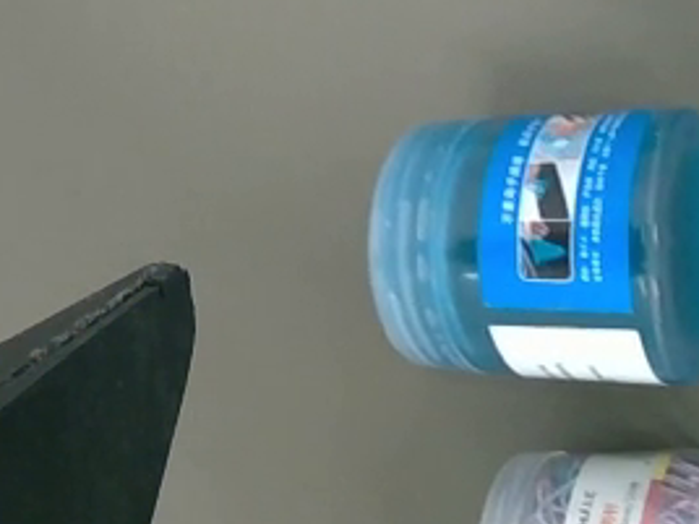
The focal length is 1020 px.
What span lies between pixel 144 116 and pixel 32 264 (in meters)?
0.08

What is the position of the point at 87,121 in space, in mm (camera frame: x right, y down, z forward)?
(-94, -52, 379)

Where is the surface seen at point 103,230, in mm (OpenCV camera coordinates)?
(-88, -12, 380)

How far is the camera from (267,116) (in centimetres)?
33.5

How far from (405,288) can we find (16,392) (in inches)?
5.70

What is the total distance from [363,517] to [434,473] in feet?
0.10

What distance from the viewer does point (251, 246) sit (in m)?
0.34

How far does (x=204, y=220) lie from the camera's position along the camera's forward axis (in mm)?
354

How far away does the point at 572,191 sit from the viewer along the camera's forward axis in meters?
0.22

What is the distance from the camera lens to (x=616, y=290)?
0.21 m

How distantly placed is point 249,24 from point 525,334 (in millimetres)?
160

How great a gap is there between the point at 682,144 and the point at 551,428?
10.4 centimetres

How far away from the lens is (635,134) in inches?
8.50

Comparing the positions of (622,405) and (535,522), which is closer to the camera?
(535,522)

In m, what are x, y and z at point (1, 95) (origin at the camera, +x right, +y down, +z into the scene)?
(-0.132, -0.065, 0.403)

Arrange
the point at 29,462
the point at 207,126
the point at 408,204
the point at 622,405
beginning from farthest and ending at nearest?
the point at 207,126 > the point at 622,405 > the point at 408,204 > the point at 29,462

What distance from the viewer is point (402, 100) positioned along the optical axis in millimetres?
307

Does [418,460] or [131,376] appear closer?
[131,376]

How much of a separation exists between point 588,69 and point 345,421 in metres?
0.14

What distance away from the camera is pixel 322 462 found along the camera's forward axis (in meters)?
0.34

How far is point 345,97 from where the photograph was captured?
31.8 cm

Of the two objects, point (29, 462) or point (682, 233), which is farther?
point (682, 233)

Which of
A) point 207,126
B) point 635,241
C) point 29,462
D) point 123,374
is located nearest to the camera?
point 29,462
